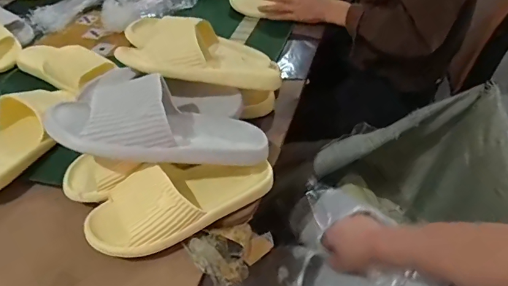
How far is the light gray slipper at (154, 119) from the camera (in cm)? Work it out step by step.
Edges: (44, 114), (268, 144)
Actual size across the line of sight ≈ 29.4 cm
Apparent size = √((268 - 44)² + (144 - 114)²) = 226 px
Focal length ≈ 420 px
Distance = focal length · actual size / apparent size = 420 · 29.4 / 226 = 54.6 cm
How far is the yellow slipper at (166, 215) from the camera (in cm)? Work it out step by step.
Edges: (99, 251), (266, 161)
Actual size across the line of sight ≈ 24.5 cm
Apparent size = √((266 - 99)² + (251 - 161)²) = 190 px
Distance = focal length · actual size / apparent size = 420 · 24.5 / 190 = 54.2 cm
